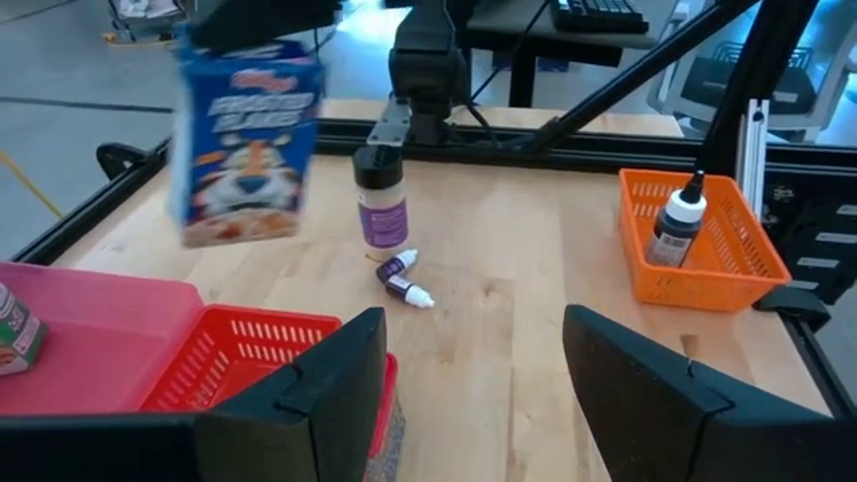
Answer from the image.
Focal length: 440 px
the dropper bottle seen at (679, 216) lateral side relative to the gripper ... right
the orange bin seen at (730, 280) along-axis distance ahead of gripper (cm) ... 22.2
hand-frame displacement to the blue cereal carton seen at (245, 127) (cm; use signs: + is right and up and forward) ... [-11.4, +3.5, +15.1]
